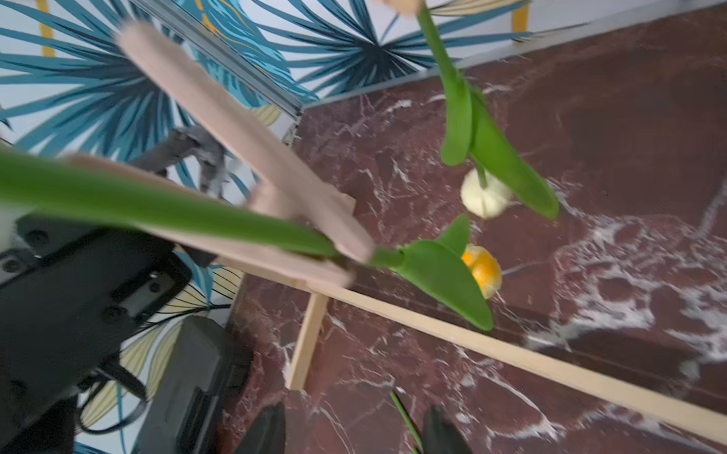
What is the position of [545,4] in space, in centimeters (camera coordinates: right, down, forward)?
(20.8, -23.9, 40.8)

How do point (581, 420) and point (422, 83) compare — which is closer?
point (581, 420)

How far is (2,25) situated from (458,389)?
2.486 ft

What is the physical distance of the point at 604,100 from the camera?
354 millimetres

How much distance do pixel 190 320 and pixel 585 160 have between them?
65.9cm

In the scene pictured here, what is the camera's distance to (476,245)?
15.36 inches

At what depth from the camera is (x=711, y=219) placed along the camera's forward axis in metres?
0.28

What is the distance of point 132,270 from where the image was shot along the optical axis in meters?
0.17

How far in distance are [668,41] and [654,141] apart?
9.6cm

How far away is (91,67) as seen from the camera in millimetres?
552

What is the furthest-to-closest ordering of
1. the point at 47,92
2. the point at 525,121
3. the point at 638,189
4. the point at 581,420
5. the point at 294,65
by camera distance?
the point at 294,65 → the point at 47,92 → the point at 525,121 → the point at 638,189 → the point at 581,420

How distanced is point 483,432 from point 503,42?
438 millimetres

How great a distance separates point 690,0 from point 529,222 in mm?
242

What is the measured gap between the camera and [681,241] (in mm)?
282

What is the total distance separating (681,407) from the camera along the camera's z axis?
0.724 ft

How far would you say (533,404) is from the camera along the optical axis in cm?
30.7

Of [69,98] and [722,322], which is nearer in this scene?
[722,322]

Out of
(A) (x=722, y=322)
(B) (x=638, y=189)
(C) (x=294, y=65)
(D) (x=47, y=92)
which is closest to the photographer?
(A) (x=722, y=322)

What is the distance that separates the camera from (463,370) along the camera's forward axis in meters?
0.35

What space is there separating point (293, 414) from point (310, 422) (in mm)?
36

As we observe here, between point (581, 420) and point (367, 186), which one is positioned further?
point (367, 186)

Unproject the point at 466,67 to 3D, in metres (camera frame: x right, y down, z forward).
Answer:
(0.141, -0.207, 0.489)

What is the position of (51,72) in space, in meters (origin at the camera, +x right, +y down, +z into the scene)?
(-0.491, -0.226, 0.517)
